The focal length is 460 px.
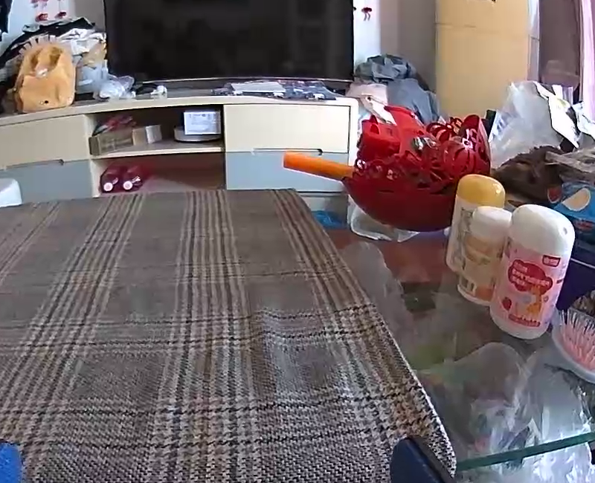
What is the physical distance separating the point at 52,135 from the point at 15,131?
15.4 centimetres

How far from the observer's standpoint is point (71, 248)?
0.47 metres

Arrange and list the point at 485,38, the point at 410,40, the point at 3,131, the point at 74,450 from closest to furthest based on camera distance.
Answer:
1. the point at 74,450
2. the point at 3,131
3. the point at 485,38
4. the point at 410,40

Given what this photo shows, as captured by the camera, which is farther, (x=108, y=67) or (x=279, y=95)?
(x=108, y=67)

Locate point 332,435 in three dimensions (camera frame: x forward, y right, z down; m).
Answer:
(0.245, 0.023, 0.109)

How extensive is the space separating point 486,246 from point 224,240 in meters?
0.28

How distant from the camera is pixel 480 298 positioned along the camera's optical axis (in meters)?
0.41

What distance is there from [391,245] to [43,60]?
158.7 cm

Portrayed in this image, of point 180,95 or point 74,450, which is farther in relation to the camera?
point 180,95

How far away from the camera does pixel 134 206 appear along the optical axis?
1.994ft

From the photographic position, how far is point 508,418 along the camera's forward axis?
0.939 feet

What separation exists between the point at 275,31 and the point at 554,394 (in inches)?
73.91

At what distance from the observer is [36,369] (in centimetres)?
27.4

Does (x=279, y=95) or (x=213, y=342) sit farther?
(x=279, y=95)

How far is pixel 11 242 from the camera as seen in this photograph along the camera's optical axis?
1.592 ft

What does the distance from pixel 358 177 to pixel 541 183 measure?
23.1 centimetres

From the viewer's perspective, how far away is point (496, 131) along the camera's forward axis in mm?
721

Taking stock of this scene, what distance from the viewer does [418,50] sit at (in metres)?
2.07

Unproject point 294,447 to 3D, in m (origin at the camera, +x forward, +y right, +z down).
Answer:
(0.233, 0.002, 0.112)

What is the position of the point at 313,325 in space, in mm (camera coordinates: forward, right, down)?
(353, 13, 64)

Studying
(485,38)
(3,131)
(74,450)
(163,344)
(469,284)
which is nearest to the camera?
(74,450)

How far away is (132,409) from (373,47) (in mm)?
2160

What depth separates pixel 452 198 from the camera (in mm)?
518
